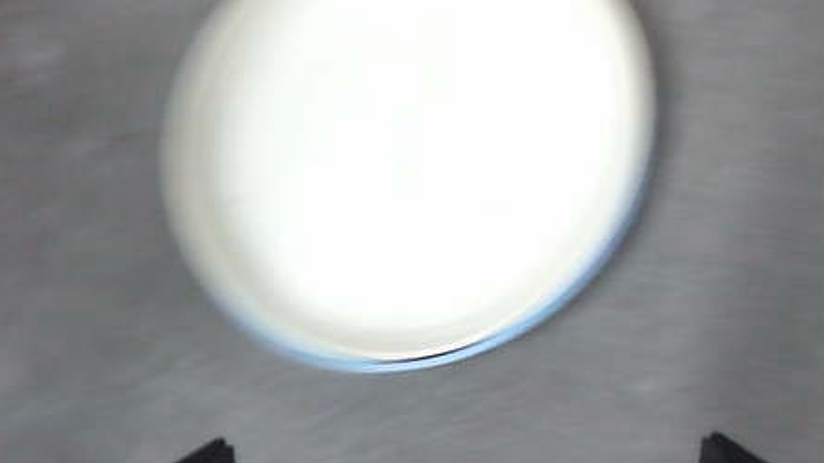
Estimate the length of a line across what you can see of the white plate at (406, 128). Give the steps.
Actual size ≈ 23.4 cm
Edge pixels: (162, 168), (657, 106)
Size in pixels = sqrt((657 - 162)^2 + (168 - 106)^2) = 499 px
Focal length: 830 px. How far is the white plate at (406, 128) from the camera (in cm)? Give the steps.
Depth = focal length * actual size / size in pixels = 830 * 23.4 / 499 = 38.9 cm
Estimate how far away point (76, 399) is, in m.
0.376
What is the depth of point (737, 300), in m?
0.333
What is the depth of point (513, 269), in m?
0.351
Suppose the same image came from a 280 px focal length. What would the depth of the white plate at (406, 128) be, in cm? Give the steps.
Depth = focal length * actual size / size in pixels = 280 * 23.4 / 499 = 13.1 cm
